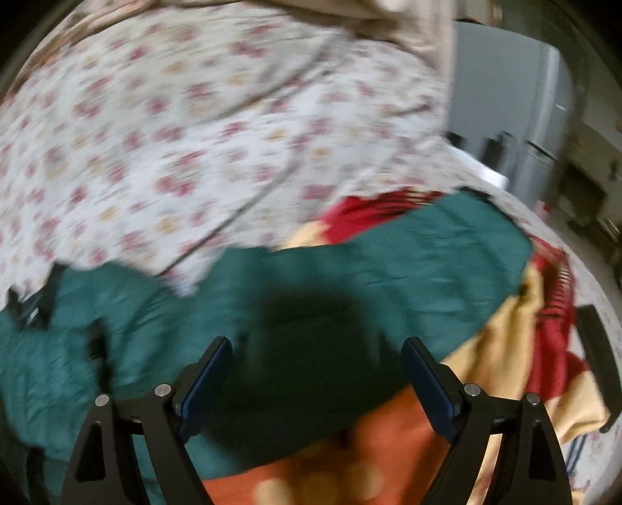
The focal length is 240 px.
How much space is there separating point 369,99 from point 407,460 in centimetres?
46.1

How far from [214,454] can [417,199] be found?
0.316 meters

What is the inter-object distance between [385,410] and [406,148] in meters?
0.407

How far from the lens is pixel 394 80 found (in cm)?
30.2

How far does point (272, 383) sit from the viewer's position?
0.437 feet

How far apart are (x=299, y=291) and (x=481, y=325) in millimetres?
145

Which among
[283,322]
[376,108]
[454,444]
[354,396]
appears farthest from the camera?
[376,108]

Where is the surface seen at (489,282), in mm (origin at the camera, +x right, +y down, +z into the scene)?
(147, 7, 161)

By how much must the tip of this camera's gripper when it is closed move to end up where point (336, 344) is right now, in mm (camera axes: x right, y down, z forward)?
(14, 10, 27)

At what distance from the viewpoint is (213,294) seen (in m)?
0.153

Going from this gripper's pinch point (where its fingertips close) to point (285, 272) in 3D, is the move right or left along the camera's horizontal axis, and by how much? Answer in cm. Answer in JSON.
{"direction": "left", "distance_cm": 2.3}

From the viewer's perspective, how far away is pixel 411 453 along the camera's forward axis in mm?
138

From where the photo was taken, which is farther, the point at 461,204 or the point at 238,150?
the point at 238,150

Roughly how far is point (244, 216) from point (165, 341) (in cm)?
17.5

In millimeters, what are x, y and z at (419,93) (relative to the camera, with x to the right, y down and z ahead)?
(202, -347, 325)

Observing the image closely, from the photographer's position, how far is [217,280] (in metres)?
0.160

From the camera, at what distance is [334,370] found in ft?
0.470

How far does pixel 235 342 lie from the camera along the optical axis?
0.461 feet

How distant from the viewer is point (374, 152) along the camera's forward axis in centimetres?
33.5

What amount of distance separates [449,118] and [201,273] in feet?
2.186

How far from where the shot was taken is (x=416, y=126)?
0.360 m

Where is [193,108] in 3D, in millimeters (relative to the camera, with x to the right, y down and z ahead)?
(-167, -233, 243)

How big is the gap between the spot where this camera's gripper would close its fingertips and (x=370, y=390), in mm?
54

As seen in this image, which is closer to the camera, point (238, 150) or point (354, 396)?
point (354, 396)

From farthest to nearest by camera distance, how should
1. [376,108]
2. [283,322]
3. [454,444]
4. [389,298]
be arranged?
[376,108] > [389,298] > [283,322] > [454,444]

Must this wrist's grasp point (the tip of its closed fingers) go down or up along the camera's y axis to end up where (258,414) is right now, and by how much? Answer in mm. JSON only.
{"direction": "down", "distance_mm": 44}
